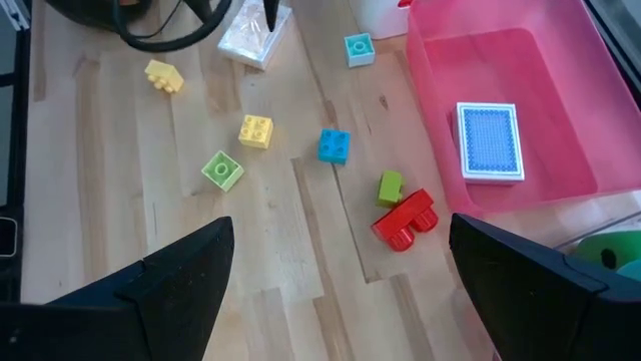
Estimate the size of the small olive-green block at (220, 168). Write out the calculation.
True span ≈ 3.8 cm
Edge pixels: (210, 159), (236, 182)
Apparent span = √((236 − 210)² + (182 − 159)²) = 35 px
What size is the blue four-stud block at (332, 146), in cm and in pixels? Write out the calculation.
True span ≈ 3.5 cm
Edge pixels: (331, 161), (335, 131)
Apparent span = √((335 − 331)² + (161 − 131)²) = 30 px
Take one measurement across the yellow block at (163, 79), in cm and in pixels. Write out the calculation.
True span ≈ 3.1 cm
Edge pixels: (160, 88), (168, 65)
Apparent span = √((168 − 160)² + (88 − 65)²) = 24 px
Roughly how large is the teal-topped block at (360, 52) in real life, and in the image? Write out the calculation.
True span ≈ 3.8 cm
Edge pixels: (357, 35), (363, 66)
Apparent span = √((363 − 357)² + (66 − 35)²) = 32 px
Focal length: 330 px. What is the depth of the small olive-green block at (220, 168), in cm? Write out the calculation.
Depth = focal length × true span ÷ apparent span = 330 × 3.8 ÷ 35 = 35.8 cm
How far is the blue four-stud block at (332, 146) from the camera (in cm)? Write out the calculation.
Depth = focal length × true span ÷ apparent span = 330 × 3.5 ÷ 30 = 38.5 cm
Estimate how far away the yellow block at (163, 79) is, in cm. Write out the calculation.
Depth = focal length × true span ÷ apparent span = 330 × 3.1 ÷ 24 = 42.6 cm
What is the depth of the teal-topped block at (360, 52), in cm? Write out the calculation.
Depth = focal length × true span ÷ apparent span = 330 × 3.8 ÷ 32 = 39.2 cm
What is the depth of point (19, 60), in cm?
44.8
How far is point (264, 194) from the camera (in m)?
0.371
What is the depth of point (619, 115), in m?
0.323
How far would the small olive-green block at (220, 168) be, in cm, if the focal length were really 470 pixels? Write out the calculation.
Depth = focal length × true span ÷ apparent span = 470 × 3.8 ÷ 35 = 51.0 cm
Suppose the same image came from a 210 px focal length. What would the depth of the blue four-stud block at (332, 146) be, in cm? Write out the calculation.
Depth = focal length × true span ÷ apparent span = 210 × 3.5 ÷ 30 = 24.5 cm
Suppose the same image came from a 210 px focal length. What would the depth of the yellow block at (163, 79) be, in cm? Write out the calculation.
Depth = focal length × true span ÷ apparent span = 210 × 3.1 ÷ 24 = 27.1 cm
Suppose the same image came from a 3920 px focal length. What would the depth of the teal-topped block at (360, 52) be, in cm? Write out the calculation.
Depth = focal length × true span ÷ apparent span = 3920 × 3.8 ÷ 32 = 465.5 cm
